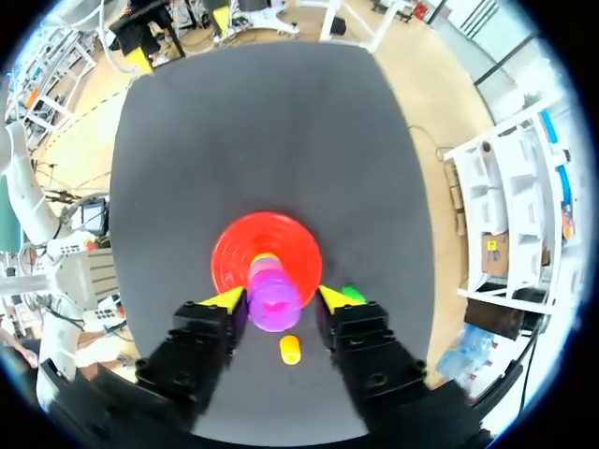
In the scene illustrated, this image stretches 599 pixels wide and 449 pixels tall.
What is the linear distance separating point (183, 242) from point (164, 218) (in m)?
0.061

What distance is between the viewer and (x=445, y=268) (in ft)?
3.526

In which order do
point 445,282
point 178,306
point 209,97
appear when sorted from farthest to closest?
point 445,282 → point 209,97 → point 178,306

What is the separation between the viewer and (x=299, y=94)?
0.338 m

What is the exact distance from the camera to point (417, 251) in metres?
0.329

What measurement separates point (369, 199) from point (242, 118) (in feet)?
0.901

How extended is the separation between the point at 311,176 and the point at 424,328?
0.417m

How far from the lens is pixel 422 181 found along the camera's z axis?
0.340 meters

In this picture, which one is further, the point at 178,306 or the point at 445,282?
the point at 445,282

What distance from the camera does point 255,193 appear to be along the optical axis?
0.320 m

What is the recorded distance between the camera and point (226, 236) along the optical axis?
29.3cm

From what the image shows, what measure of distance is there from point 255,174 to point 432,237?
37.3 centimetres

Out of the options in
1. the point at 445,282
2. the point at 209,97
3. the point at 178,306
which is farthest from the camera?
the point at 445,282

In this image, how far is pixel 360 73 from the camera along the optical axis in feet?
1.151

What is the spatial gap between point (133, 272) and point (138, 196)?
15.2 centimetres

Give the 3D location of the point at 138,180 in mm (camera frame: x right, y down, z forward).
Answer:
(-303, -78, 309)

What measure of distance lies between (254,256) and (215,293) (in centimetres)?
10.1

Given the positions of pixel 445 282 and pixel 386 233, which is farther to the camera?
pixel 445 282

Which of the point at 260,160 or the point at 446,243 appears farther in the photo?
the point at 446,243

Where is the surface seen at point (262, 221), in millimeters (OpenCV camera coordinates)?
(-39, 4, 298)

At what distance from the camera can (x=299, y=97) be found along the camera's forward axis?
33.7 cm

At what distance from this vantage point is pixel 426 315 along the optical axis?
12.55 inches

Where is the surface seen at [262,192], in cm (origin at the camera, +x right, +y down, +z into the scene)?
(-4.3, -4.3, 32.1)
